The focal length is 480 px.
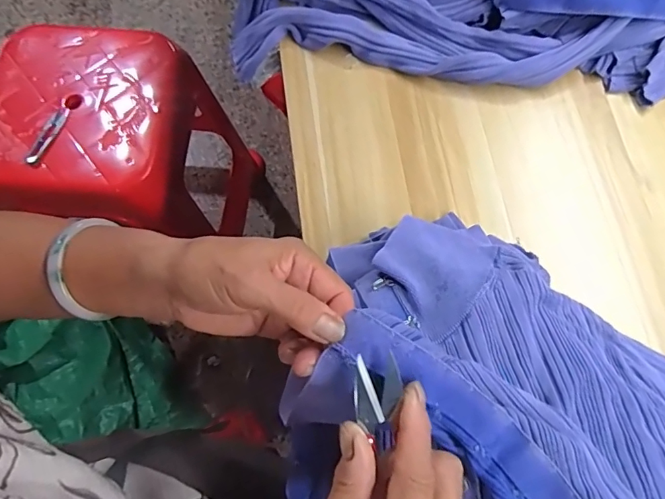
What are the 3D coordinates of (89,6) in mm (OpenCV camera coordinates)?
(-681, -680, 1361)

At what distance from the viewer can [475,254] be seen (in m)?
0.376

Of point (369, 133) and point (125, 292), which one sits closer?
point (125, 292)

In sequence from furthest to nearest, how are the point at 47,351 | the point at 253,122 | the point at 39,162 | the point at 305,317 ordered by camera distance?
1. the point at 253,122
2. the point at 47,351
3. the point at 39,162
4. the point at 305,317

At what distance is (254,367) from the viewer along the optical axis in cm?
105.7

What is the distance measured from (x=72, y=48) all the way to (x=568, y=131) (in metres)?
0.760

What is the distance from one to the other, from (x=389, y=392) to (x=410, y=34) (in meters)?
0.405

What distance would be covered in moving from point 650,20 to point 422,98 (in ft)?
0.775

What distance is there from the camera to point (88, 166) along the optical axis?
29.43 inches

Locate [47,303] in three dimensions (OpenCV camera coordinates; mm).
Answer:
(-201, 38, 341)

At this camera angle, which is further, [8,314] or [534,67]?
[534,67]

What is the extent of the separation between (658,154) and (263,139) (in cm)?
94.3

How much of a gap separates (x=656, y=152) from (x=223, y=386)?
0.894 metres

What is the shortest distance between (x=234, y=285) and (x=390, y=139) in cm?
29.1

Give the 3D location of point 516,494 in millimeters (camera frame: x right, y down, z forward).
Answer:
(107, 142, 280)

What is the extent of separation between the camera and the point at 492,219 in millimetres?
460

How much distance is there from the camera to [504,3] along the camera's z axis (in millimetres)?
496

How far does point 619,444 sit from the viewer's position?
12.02 inches

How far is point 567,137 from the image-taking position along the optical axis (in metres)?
0.490

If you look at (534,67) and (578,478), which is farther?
(534,67)

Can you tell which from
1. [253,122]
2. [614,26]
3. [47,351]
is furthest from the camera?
[253,122]

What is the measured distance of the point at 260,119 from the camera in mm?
1277

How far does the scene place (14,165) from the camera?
71.6 centimetres
